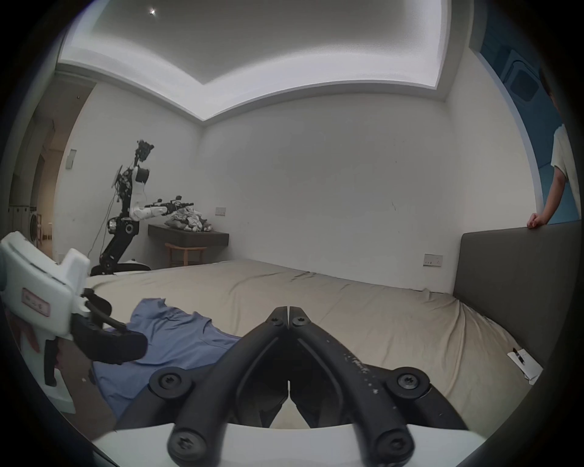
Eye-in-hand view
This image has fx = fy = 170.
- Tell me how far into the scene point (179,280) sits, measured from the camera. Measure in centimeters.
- about 84.1 centimeters
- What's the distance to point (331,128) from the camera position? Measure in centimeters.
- about 141.9 centimeters
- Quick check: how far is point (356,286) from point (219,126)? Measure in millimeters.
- about 2607 millimeters
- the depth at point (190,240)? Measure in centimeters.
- about 139.8 centimeters
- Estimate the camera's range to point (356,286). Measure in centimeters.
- about 116.2 centimeters
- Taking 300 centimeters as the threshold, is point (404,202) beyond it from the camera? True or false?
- false
